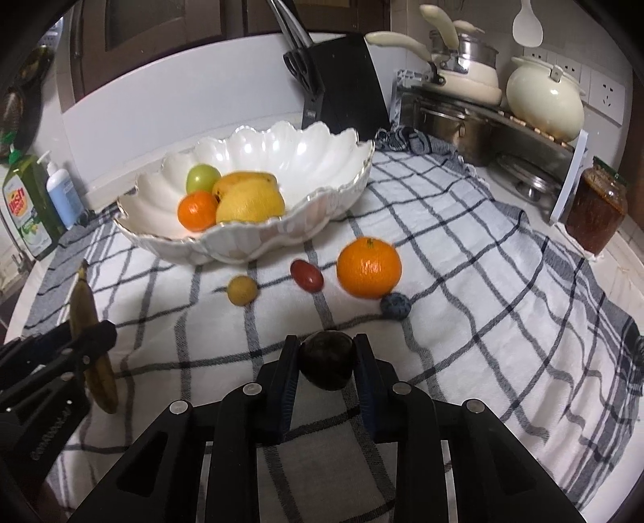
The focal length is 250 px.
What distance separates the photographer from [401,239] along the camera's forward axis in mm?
232

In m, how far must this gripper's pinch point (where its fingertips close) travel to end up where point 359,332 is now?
0.041

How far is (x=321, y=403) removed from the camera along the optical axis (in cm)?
13.1

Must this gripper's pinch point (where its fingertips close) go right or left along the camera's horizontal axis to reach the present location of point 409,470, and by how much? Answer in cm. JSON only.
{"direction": "right", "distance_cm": 1.8}

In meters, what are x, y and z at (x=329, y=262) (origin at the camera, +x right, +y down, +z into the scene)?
(0.004, -0.012, 0.212)

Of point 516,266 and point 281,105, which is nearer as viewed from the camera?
point 516,266

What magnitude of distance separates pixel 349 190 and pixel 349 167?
0.309 feet

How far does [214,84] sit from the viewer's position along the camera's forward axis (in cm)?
33.0

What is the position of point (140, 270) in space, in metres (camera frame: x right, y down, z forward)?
(-0.199, -0.007, 0.213)

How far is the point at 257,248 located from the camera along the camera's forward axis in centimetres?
16.7

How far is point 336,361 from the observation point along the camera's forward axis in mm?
102

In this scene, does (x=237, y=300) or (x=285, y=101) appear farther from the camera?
(x=285, y=101)

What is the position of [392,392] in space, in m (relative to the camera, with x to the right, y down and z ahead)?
(0.021, 0.037, 0.071)

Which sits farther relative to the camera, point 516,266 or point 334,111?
point 334,111

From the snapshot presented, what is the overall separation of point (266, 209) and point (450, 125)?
0.389 meters

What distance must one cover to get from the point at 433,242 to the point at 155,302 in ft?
0.885

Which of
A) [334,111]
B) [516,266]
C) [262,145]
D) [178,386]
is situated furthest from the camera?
[334,111]

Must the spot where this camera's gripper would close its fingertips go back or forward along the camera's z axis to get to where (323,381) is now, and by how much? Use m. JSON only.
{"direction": "back", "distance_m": 0.024}

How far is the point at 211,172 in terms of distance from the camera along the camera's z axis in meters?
0.259

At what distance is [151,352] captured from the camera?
148 millimetres

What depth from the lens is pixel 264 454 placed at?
0.357 ft

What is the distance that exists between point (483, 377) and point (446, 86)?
0.469 meters

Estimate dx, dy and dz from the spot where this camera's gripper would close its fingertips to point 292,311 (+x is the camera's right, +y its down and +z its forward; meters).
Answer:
(-0.025, -0.011, 0.048)

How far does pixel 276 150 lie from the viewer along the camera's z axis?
32.5 cm

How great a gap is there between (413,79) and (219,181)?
0.478 meters

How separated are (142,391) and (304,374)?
0.424 ft

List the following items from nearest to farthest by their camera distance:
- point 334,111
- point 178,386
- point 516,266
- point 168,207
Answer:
point 178,386 < point 516,266 < point 168,207 < point 334,111
